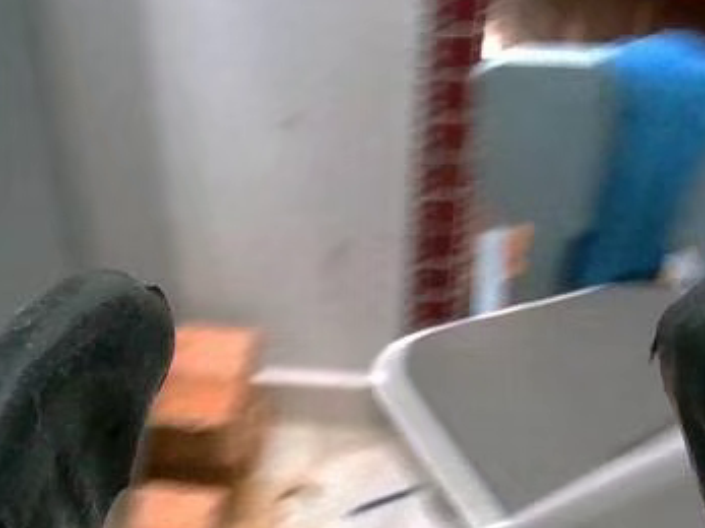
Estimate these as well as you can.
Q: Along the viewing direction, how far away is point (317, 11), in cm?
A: 91.3 centimetres
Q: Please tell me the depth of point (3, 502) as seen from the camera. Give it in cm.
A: 6.2 centimetres
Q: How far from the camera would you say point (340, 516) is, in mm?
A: 1068 millimetres
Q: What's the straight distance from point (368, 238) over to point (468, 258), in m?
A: 0.130 metres
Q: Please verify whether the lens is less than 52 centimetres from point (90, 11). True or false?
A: false
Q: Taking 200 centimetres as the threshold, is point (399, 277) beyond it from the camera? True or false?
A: false
